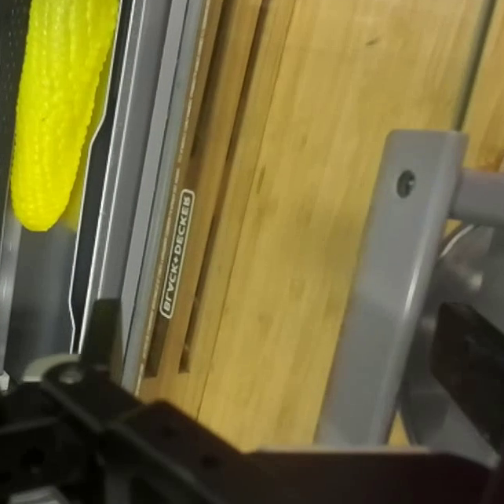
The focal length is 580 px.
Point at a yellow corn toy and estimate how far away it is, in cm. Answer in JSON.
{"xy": [74, 2], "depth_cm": 31.9}
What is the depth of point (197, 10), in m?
0.30
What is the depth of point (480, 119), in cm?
23.2
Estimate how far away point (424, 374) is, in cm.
17.5
